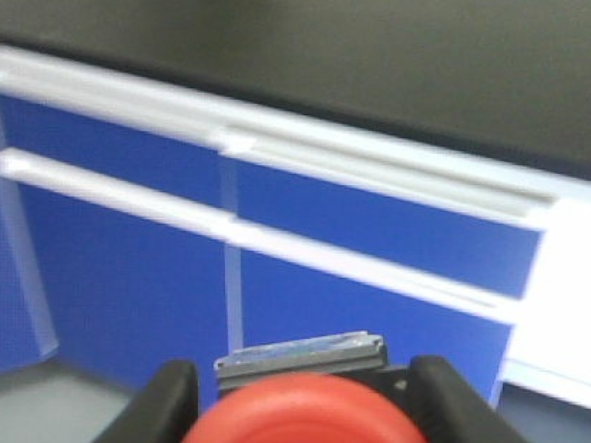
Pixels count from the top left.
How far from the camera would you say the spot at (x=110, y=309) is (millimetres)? 1203 millimetres.
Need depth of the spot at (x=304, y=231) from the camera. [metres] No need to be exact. 0.91 metres.
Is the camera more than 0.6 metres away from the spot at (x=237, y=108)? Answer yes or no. Yes.
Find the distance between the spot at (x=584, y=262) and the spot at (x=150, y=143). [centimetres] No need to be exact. 76 centimetres.
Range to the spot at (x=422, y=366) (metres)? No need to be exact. 0.12 metres.
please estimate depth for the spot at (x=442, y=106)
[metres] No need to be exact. 0.76 metres.
